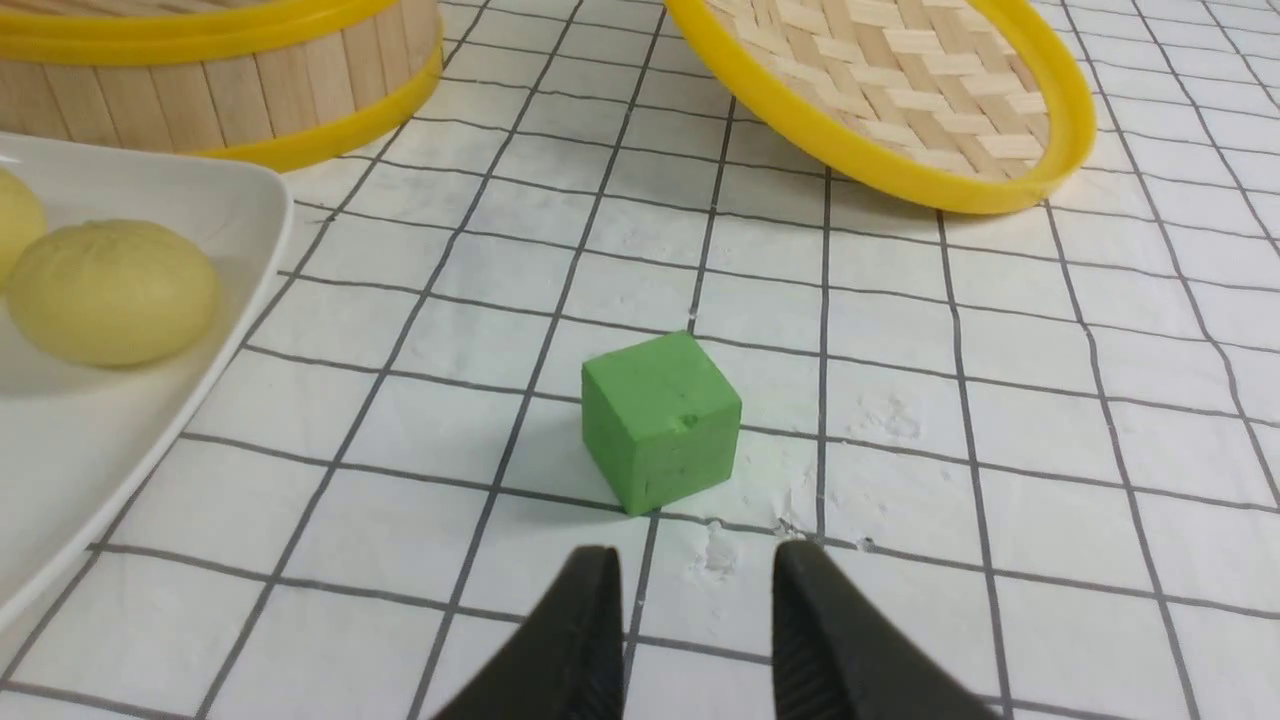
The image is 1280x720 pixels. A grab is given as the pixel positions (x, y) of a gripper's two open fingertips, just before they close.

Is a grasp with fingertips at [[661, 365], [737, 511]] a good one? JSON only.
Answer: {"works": true}

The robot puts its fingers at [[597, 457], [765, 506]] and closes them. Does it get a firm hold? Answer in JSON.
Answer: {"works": false, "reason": "finger_hits_object"}

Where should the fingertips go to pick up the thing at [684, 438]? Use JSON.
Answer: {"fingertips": [[524, 434], [778, 424]]}

